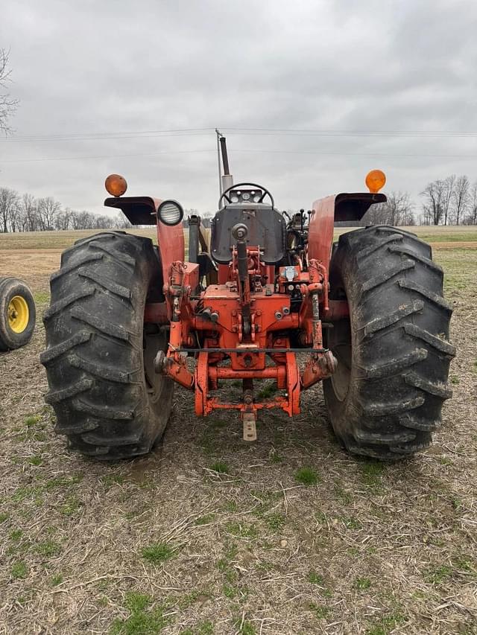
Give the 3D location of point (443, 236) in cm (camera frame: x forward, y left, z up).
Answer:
(3872, -1787, 710)

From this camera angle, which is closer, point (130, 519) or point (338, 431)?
point (130, 519)

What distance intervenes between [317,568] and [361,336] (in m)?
1.32

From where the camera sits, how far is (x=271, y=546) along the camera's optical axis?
244cm

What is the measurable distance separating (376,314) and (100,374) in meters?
1.71

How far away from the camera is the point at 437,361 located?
266cm

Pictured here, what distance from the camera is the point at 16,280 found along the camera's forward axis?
6707 millimetres

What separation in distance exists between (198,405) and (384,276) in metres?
1.46

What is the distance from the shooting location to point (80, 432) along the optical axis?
2730 millimetres

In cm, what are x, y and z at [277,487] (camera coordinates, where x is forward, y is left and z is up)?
(294, -26, -113)

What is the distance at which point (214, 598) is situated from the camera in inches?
83.6

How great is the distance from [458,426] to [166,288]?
2706mm

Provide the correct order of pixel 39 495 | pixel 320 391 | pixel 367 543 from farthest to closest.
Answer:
1. pixel 320 391
2. pixel 39 495
3. pixel 367 543

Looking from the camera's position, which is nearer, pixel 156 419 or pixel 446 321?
pixel 446 321

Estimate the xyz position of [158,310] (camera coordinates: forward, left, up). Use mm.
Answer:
(3605, 652, 55)

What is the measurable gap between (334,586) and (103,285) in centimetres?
212

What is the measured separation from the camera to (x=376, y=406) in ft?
8.82

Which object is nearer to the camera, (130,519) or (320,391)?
(130,519)

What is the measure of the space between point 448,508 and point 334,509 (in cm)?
69

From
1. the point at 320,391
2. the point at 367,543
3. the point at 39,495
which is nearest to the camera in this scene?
the point at 367,543

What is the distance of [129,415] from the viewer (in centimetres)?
274

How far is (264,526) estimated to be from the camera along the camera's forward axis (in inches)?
102

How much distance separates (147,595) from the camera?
7.02 feet
